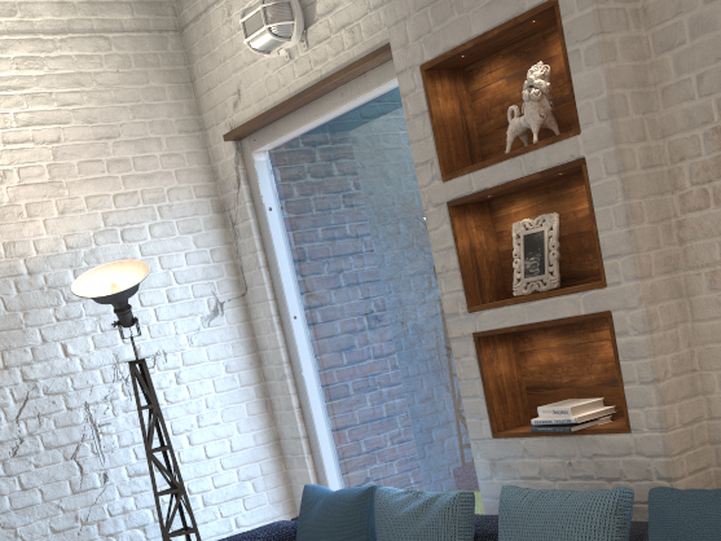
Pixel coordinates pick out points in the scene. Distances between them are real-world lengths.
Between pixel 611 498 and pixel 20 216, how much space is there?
3171 mm

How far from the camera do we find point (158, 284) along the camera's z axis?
546 cm

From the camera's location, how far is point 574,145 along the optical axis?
3.41 meters

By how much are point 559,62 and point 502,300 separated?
0.74m

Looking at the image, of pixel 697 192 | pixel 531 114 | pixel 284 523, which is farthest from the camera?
pixel 284 523

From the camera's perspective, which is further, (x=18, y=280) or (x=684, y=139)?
(x=18, y=280)

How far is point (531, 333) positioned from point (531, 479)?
1.68 ft

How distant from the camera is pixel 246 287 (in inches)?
222

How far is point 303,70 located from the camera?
16.1 feet

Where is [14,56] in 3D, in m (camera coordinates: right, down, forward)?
(-1.44, -0.86, 5.30)

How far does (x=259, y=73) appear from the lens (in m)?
5.20

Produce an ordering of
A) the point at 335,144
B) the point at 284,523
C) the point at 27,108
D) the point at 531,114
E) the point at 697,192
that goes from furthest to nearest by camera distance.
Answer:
the point at 27,108 > the point at 335,144 > the point at 284,523 > the point at 531,114 > the point at 697,192

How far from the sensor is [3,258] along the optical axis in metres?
5.12

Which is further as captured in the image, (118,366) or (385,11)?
(118,366)

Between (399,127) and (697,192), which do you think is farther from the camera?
(399,127)

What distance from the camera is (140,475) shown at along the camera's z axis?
5255mm

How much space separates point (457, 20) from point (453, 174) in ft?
1.52

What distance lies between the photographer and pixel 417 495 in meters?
3.84

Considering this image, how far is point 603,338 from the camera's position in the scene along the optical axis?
364 centimetres

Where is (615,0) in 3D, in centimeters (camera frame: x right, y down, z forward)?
(71, -73, 332)

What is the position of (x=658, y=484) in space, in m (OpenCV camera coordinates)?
(0.88, 0.62, 3.27)

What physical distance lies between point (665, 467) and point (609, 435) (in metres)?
0.24

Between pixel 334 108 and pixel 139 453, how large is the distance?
1788 millimetres
